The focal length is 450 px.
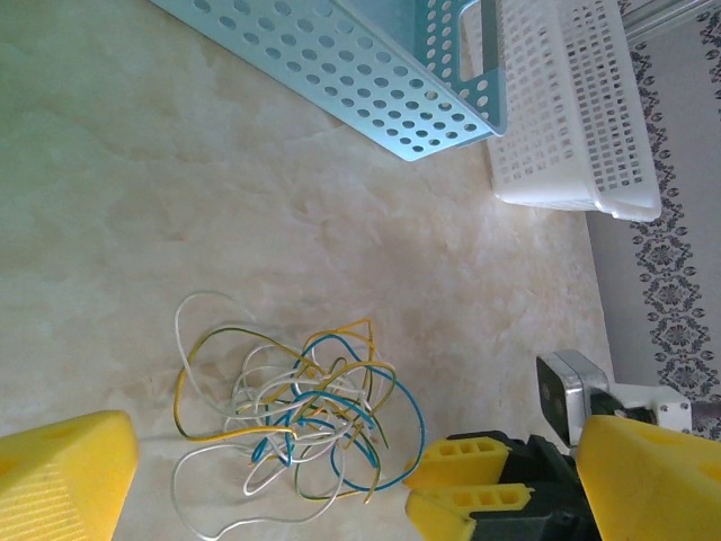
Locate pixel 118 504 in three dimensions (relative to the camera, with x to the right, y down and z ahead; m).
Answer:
(-0.048, 0.047, 0.090)

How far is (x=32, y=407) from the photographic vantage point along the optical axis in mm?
173

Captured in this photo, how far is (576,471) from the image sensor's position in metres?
0.251

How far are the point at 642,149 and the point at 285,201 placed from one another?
1.635 feet

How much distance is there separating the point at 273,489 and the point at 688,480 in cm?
21.3

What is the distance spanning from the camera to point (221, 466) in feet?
0.722

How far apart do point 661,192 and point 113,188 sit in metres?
0.738

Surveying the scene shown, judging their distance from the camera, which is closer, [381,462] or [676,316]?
[381,462]

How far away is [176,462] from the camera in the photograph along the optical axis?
0.206m

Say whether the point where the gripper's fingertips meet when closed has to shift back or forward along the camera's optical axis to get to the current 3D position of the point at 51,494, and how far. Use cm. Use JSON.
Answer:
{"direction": "back", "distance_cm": 2.3}

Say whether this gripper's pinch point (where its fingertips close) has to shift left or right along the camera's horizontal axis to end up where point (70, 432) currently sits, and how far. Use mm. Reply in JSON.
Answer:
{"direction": "left", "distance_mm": 53}

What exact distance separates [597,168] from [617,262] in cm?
20.1

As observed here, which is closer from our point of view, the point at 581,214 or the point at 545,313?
the point at 545,313

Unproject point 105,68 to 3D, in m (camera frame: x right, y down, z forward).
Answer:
(-0.121, -0.101, 0.214)

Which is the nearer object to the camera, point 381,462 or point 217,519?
point 217,519

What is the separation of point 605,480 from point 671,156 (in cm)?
74.0

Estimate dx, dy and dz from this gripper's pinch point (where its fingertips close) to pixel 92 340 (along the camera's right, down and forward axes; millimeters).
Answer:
(-114, -5, 97)

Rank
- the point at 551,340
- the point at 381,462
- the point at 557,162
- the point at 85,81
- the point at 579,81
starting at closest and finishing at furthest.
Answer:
the point at 85,81 → the point at 381,462 → the point at 557,162 → the point at 551,340 → the point at 579,81

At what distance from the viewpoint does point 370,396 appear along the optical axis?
296 mm

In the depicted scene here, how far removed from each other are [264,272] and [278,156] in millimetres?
77

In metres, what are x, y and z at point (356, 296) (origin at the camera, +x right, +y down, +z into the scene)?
(0.002, 0.016, 0.304)

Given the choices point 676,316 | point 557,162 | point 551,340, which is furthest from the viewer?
point 676,316

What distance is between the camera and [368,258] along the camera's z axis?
0.319 meters

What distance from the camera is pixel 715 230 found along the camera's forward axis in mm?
612

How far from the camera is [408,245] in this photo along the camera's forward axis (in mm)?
353

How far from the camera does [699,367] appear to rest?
2.032 ft

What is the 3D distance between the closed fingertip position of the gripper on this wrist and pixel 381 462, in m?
0.220
